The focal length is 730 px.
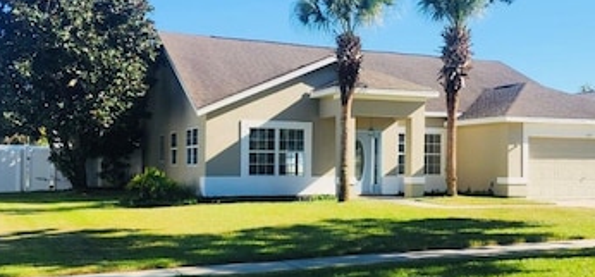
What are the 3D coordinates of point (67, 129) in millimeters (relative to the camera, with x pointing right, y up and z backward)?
(-8148, 301, -27292)

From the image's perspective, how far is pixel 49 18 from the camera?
84.0 ft

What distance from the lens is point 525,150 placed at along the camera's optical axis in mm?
23631

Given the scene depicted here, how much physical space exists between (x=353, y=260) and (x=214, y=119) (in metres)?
12.0

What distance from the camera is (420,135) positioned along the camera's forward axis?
78.5ft

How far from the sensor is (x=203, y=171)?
2233cm

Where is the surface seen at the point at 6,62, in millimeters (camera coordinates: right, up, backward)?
(-9836, 2572, -26221)

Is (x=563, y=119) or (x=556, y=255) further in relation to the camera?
(x=563, y=119)

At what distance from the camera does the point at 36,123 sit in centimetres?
2656

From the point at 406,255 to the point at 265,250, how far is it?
2303 mm

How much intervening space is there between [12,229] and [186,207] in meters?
5.19

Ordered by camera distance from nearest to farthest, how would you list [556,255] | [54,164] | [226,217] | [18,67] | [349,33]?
[556,255]
[226,217]
[349,33]
[18,67]
[54,164]

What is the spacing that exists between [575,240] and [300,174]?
11.6 meters

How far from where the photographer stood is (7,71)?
26.2m

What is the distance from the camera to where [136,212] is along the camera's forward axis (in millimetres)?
19273

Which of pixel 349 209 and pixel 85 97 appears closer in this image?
pixel 349 209

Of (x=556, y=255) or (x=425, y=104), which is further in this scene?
(x=425, y=104)

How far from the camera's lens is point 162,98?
28278mm

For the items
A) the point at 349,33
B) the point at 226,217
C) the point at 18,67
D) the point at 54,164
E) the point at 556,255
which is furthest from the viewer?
the point at 54,164

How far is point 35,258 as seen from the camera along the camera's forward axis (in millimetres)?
11586

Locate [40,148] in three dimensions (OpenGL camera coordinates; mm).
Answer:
(-10754, -447, -32293)

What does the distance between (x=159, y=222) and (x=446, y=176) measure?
1146cm

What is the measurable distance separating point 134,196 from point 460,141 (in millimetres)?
11490
